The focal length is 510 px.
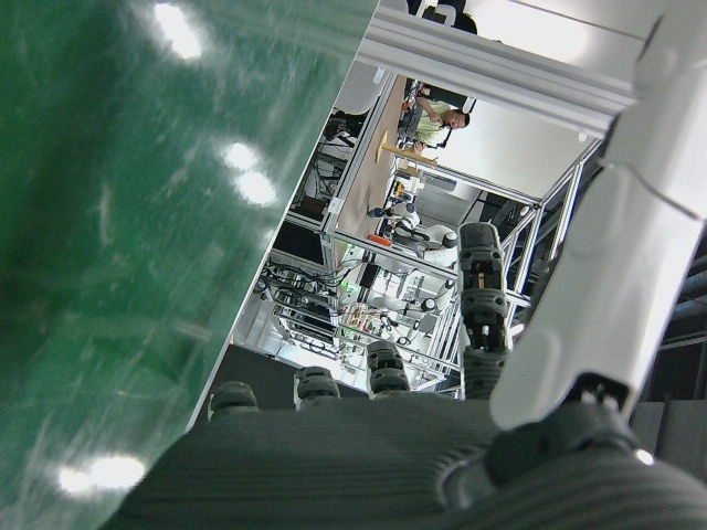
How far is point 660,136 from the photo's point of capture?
0.237 feet

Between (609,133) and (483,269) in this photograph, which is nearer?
(609,133)

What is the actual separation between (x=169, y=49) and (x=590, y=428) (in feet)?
0.375

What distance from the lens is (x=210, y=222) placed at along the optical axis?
0.187 m

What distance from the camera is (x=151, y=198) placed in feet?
0.447

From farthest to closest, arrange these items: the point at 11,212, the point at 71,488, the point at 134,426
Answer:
the point at 134,426
the point at 71,488
the point at 11,212

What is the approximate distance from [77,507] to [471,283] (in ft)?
0.512

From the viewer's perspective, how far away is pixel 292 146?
0.877ft

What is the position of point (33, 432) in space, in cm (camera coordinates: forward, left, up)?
(12.3, 7.7, -3.9)

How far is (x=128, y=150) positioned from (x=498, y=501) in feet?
0.340

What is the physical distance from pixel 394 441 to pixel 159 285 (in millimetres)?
104

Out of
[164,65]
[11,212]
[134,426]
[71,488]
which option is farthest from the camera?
[134,426]

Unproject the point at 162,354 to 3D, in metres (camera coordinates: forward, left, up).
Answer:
(0.189, 0.071, -0.032)

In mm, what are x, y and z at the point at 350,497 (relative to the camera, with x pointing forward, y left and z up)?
(78, 1, -35)

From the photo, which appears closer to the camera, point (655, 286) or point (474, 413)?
point (655, 286)

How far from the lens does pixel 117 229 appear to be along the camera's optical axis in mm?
125

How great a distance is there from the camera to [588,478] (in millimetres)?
67

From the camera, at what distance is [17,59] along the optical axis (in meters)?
0.079

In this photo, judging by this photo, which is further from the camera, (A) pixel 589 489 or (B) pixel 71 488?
(B) pixel 71 488

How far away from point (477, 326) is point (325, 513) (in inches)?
5.00

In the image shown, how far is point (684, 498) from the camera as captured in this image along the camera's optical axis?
0.065m

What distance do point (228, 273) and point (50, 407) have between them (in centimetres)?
11.5

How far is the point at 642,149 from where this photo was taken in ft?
0.240
